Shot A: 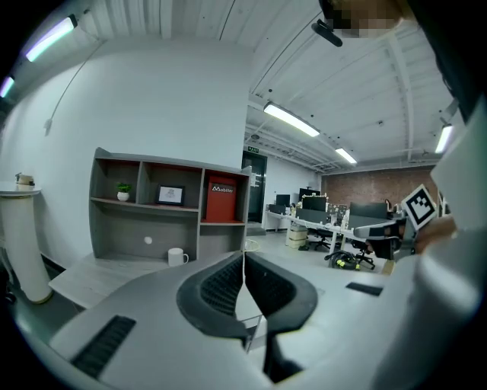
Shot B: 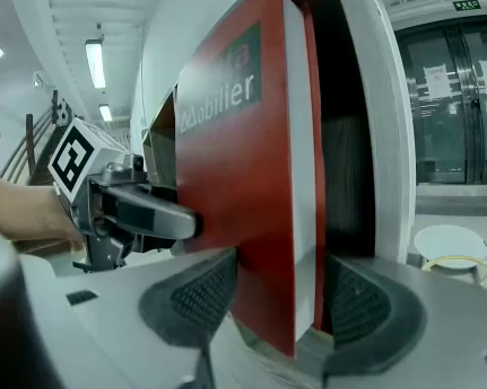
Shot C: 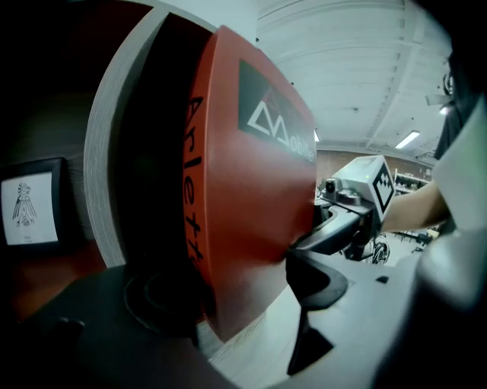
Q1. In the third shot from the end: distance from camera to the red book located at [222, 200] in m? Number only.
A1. 0.68

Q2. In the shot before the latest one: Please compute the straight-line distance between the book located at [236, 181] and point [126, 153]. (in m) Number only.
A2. 0.18

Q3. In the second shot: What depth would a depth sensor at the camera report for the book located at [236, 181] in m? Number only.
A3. 0.11

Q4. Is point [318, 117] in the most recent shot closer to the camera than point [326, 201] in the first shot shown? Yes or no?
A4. No.

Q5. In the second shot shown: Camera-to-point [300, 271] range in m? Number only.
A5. 0.09

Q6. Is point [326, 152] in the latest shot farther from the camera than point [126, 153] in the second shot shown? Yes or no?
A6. Yes.

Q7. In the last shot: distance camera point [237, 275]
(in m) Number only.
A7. 0.07

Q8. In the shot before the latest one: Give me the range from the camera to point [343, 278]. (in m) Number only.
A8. 0.08

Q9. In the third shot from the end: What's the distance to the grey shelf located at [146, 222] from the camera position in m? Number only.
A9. 0.55

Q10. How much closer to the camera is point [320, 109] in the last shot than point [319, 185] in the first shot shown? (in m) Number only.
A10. 2.96

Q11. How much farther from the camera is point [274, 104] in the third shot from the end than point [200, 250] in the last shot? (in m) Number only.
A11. 1.31

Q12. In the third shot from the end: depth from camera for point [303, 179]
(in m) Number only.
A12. 4.58

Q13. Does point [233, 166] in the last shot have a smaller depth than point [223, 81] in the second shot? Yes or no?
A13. Yes.

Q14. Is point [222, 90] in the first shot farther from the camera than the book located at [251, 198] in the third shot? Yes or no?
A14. Yes.

